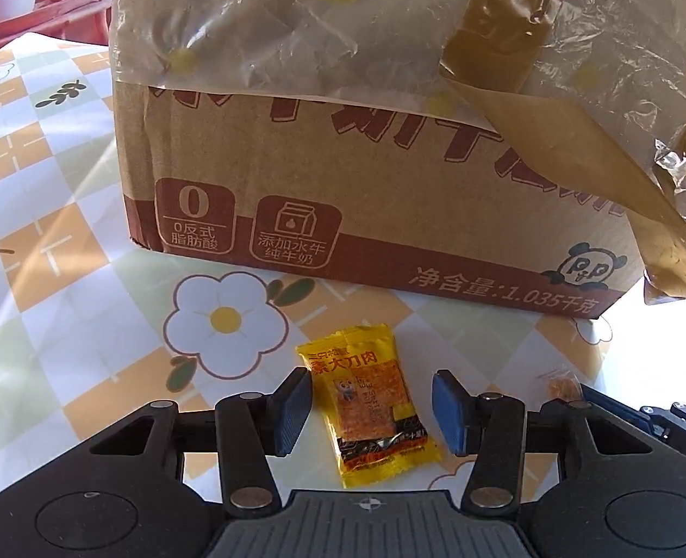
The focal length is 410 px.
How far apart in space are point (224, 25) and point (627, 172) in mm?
124

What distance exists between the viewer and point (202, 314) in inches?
6.94

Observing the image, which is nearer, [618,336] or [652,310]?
[618,336]

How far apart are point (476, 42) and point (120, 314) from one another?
17.6 cm

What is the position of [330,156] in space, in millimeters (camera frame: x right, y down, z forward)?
(-5, -44, 142)

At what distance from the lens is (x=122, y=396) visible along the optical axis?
5.65 inches

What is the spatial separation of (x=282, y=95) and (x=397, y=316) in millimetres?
125

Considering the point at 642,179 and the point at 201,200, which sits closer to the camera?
the point at 642,179

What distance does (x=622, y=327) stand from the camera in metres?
0.247

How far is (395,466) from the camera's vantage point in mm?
143

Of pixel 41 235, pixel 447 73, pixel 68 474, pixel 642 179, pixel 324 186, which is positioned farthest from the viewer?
pixel 41 235

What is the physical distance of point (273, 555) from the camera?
4.7 cm

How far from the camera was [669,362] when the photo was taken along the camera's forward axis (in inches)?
9.43

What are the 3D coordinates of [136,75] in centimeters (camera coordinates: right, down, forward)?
(-7.0, -6.7, 11.0)

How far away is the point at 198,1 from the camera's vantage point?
0.306ft

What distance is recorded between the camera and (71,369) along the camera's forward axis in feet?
0.466

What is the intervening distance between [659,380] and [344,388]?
0.795 ft

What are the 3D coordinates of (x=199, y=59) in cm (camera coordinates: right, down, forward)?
(-4.5, -6.8, 10.7)

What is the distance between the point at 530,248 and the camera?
180 mm

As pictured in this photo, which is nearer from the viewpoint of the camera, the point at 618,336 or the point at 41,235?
the point at 41,235

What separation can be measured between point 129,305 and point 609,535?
18.8 cm

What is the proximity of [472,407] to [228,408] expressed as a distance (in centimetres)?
6.4

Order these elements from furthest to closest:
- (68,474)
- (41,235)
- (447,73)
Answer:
(41,235), (447,73), (68,474)
